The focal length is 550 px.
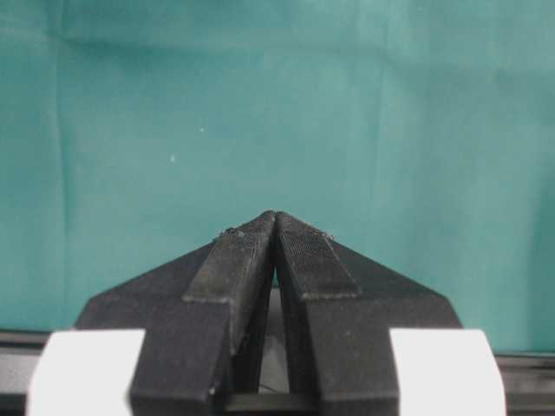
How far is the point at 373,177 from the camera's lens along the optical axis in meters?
0.41

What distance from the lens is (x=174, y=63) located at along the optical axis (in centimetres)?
38.5

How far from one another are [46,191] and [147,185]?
0.242ft

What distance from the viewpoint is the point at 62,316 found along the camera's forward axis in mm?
419

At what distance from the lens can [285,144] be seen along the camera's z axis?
15.67 inches

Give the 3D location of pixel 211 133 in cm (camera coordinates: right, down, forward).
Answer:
(-4.1, -5.1, 39.5)

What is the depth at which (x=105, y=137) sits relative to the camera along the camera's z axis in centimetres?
39.3

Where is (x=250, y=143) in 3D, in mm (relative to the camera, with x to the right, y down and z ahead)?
(-13, -44, 397)

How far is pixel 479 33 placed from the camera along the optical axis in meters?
0.39

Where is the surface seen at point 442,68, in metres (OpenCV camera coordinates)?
(0.124, -0.097, 0.391)

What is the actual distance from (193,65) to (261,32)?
0.05 m

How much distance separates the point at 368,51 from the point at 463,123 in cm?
8.7

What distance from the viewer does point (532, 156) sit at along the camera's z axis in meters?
0.41

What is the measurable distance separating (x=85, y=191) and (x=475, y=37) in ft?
0.98

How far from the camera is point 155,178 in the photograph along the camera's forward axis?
40.0cm

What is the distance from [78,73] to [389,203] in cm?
24.1

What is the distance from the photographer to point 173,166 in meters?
0.40

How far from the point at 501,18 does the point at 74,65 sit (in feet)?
0.99
